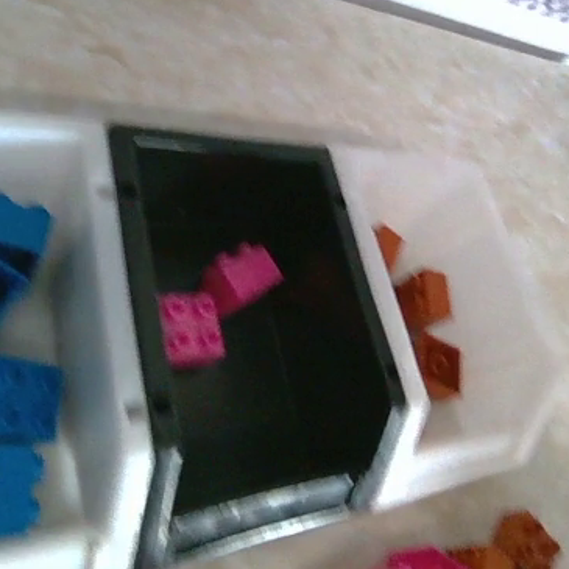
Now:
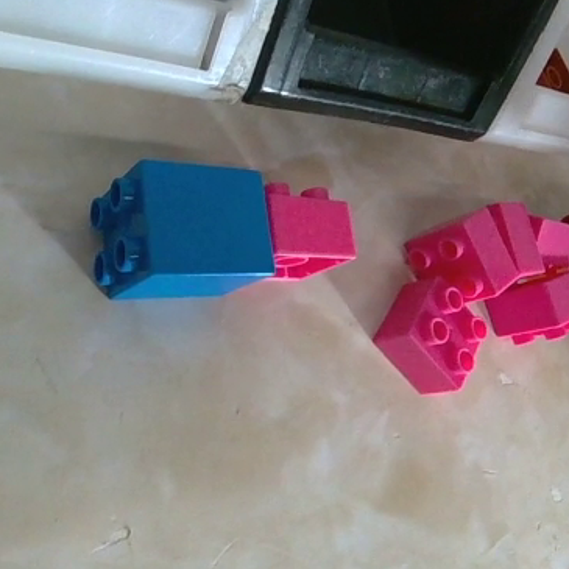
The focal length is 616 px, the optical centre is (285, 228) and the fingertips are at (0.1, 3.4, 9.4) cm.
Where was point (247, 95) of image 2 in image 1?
out of view
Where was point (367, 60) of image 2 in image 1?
[234, 512]
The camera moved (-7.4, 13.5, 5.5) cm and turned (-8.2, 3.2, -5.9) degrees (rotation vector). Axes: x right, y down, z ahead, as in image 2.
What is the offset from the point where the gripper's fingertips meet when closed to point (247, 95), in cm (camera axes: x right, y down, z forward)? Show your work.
Same point in image 1: out of view, so can't triangulate
Depth ≈ 19.2 cm
Right of the camera = (x - centre x) × depth / focal length = (247 - 285) × 19.2 / 616 = -1.2 cm
Down from the camera = (y - centre y) × depth / focal length = (95 - 228) × 19.2 / 616 = -4.1 cm
From the fingertips = (right, down, depth) - fingertips = (-1.2, -4.1, 19.2) - (0.1, 3.4, 9.4) = (-1.3, -7.5, 9.8) cm
Would the fingertips close on that exact spot? no
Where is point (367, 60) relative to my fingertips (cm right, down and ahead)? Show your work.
Same point in image 1: (234, 512)
Lens distortion: small
Corrected for the turn = (234, 512) rotated by (8.2, -3.2, 5.9) degrees = (179, 405)
Shift in y = 405 - 60 = 345 px
Pixels from centre = 405 - 228 = 177 px
Depth = (focal length × move down - pixels from centre × move ahead) / shift = (616 × 13.5 - 177 × 5.5) / 345 = (8316 - 973.5) / 345 = 7342.5 / 345 = 21.3 cm
Right of the camera = (x - centre x) × depth / focal length = (367 - 285) × 21.3 / 616 = 2.8 cm
Down from the camera = (y - centre y) × depth / focal length = (60 - 228) × 21.3 / 616 = -5.8 cm
From the fingertips = (right, down, depth) - fingertips = (2.8, -5.8, 21.3) - (0.1, 3.4, 9.4) = (2.7, -9.2, 11.9) cm
Would the fingertips close on that exact spot? no
